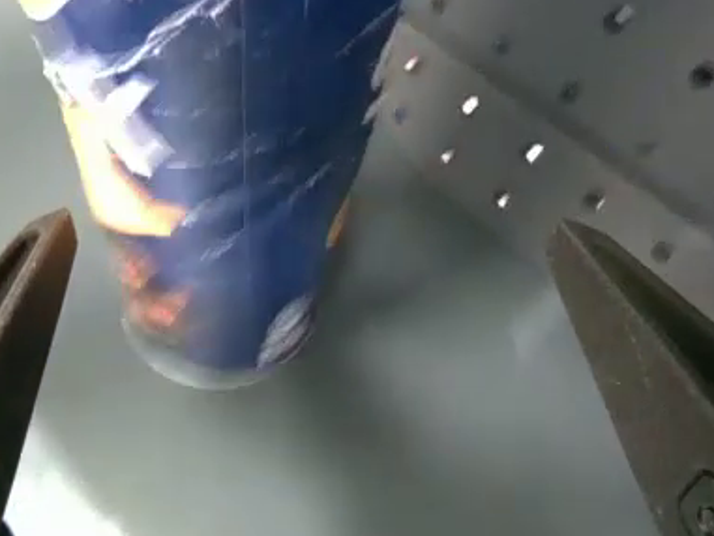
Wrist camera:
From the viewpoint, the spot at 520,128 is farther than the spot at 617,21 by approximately 1.4 in.
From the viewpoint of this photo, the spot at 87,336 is 8.4 in away.
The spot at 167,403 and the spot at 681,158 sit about 6.5 in from each other.
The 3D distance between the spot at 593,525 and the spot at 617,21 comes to 5.7 in.
